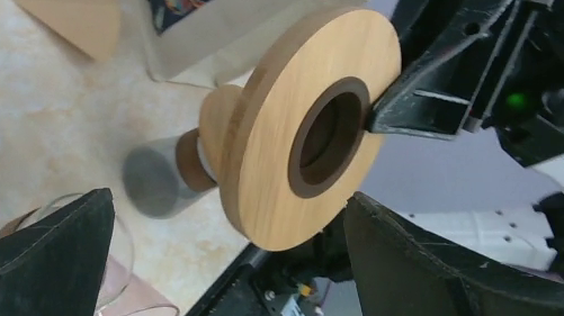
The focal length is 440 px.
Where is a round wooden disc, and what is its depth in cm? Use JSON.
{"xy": [336, 53], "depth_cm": 17.9}
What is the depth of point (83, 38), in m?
0.466
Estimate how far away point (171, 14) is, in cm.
55.2
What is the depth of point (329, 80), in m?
0.183
